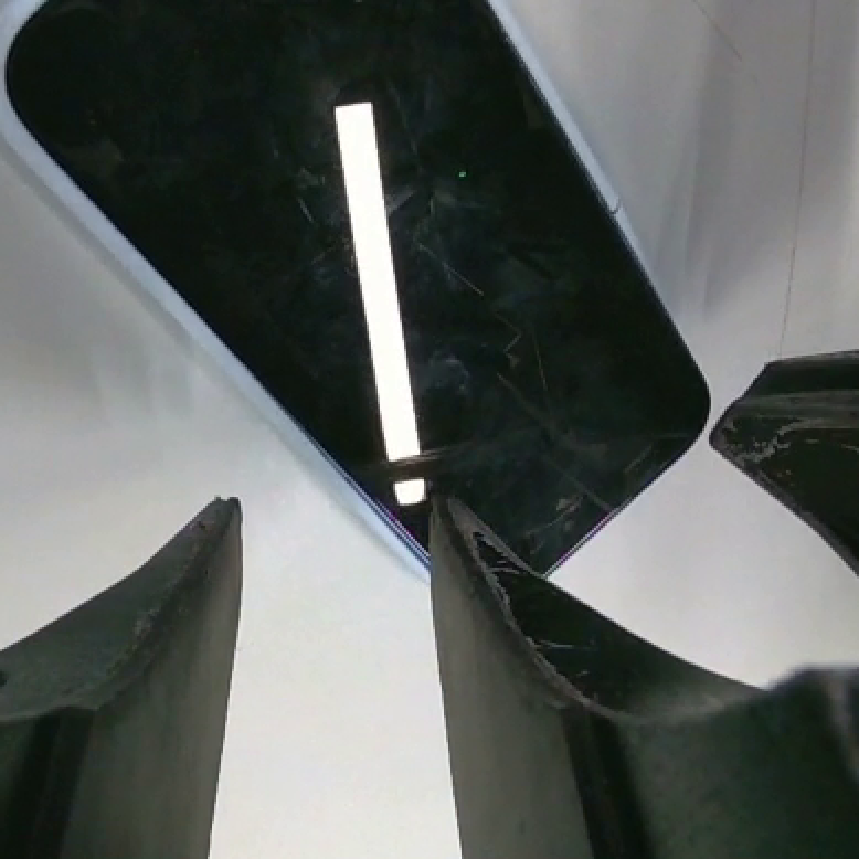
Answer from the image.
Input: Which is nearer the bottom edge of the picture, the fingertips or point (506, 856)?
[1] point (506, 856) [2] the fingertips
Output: 1
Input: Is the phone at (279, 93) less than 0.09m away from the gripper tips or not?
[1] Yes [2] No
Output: 1
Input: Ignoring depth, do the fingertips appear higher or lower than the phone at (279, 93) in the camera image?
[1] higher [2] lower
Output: 2
